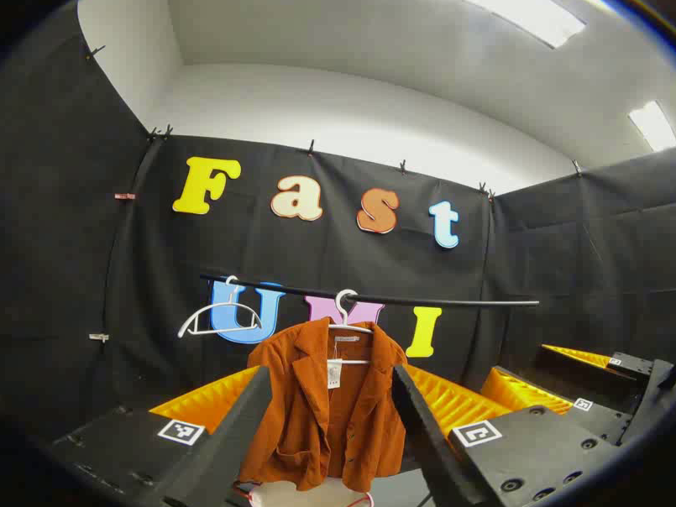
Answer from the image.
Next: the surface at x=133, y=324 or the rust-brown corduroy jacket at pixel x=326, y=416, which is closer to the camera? the rust-brown corduroy jacket at pixel x=326, y=416
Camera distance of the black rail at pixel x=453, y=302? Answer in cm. 50.2 cm
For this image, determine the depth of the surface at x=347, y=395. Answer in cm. 61.7 cm
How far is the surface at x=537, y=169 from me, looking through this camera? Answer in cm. 190.5 cm
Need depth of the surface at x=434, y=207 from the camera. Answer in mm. 1330 mm
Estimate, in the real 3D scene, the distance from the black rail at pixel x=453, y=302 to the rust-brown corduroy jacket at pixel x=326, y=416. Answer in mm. 426 mm
